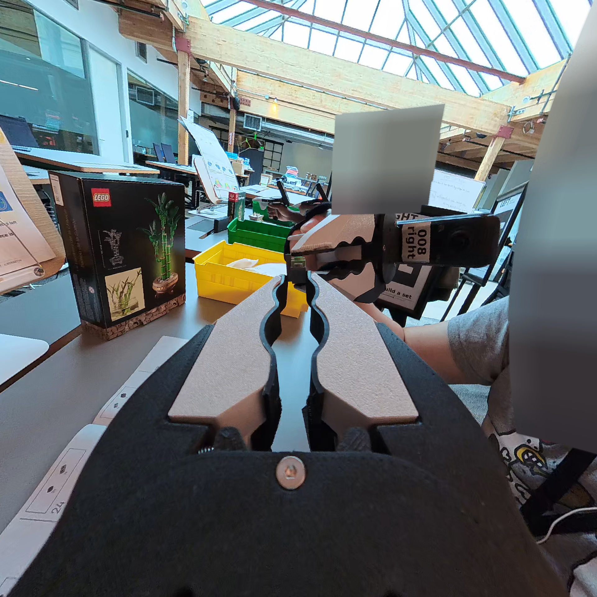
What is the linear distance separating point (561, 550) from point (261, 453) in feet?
1.31

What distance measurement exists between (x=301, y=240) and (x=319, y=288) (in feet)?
0.16

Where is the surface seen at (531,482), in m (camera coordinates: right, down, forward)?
(0.263, 0.207, 0.283)

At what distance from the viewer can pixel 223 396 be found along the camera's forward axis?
0.227 feet

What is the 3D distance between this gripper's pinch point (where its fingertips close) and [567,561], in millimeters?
389

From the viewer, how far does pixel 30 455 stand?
0.876ft

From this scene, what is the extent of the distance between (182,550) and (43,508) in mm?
326

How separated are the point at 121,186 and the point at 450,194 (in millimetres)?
3220

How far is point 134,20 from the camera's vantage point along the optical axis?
15.967 ft

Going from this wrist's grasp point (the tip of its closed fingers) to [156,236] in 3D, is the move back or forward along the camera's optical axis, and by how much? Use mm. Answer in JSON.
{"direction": "forward", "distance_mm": 313}

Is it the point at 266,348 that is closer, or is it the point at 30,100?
the point at 266,348

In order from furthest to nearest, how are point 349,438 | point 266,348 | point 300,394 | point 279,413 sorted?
point 300,394
point 279,413
point 266,348
point 349,438

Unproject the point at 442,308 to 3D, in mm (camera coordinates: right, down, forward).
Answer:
(1534, 108, 2671)

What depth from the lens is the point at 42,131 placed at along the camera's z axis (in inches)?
158.87

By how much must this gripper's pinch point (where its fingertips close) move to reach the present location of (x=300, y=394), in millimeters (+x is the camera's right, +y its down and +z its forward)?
(4, 176, 268)

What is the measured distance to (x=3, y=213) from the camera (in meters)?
0.32

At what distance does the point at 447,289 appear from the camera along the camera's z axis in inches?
50.15

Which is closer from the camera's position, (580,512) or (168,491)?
(168,491)

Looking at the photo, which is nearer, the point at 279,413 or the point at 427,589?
the point at 427,589

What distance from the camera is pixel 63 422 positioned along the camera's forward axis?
30.3cm

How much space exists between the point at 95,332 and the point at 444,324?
59.7 centimetres

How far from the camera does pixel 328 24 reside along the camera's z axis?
488.9 centimetres

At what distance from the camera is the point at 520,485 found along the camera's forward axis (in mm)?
292

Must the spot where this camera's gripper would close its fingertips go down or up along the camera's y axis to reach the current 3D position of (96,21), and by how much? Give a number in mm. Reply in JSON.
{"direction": "up", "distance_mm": 4907}

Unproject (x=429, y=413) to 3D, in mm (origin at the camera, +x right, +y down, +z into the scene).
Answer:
(34, 30, 64)

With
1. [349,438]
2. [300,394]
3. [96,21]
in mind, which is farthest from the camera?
[96,21]

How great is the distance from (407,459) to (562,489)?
354 millimetres
